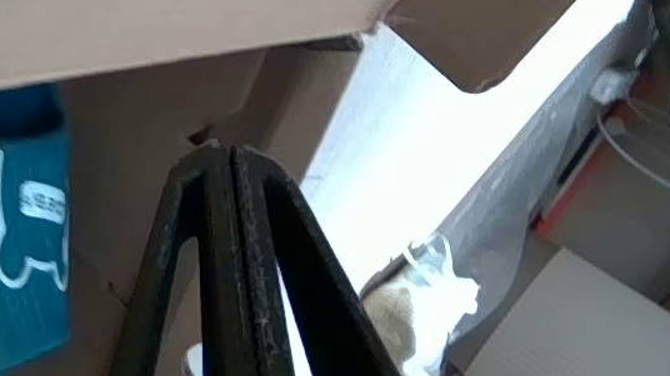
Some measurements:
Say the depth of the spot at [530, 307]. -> About 1.321 m
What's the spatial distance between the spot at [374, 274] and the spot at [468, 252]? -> About 0.258 m
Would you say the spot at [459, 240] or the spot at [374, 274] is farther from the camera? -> The spot at [459, 240]
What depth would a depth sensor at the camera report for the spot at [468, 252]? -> About 1.177 m
